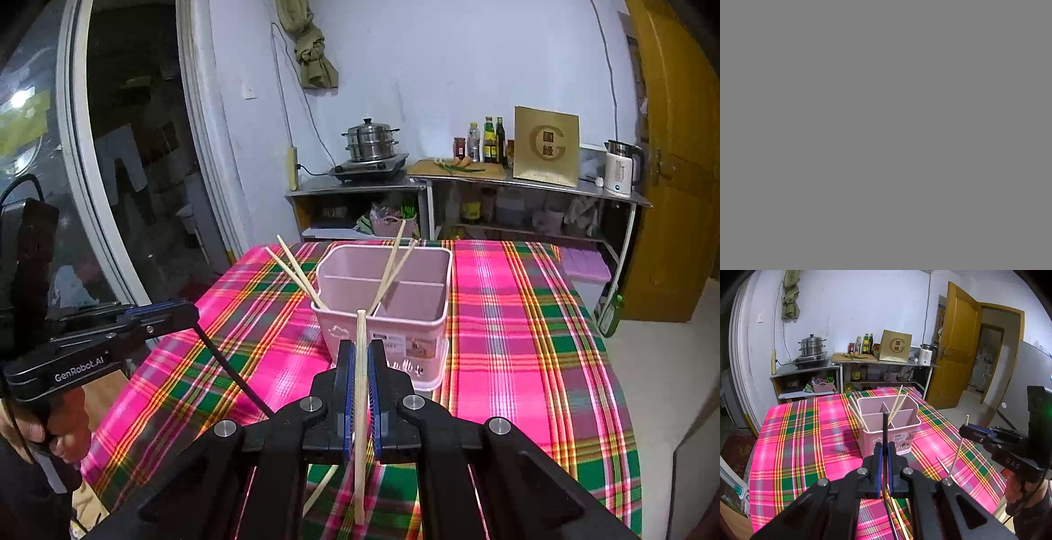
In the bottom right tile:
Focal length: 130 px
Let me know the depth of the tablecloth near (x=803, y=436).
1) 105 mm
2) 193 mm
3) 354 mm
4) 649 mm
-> 3
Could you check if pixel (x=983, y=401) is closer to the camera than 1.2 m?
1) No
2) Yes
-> 1
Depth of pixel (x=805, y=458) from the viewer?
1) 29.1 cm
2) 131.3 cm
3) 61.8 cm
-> 1
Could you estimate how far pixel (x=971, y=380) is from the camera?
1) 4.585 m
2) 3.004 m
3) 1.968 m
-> 2
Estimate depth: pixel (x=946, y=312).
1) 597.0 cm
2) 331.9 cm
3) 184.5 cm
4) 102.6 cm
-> 4
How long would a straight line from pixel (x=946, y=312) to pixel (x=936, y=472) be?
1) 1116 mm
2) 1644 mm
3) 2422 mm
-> 2
